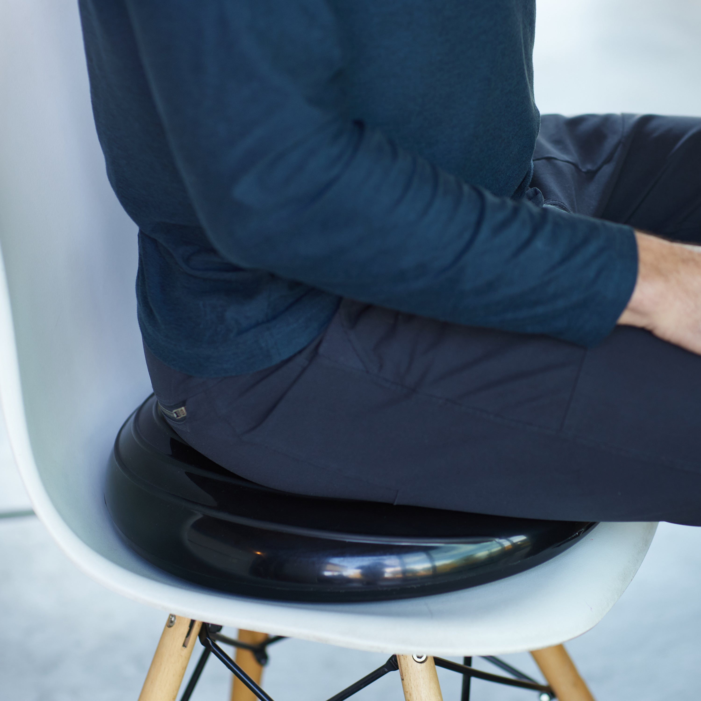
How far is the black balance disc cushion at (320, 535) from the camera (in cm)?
120.6
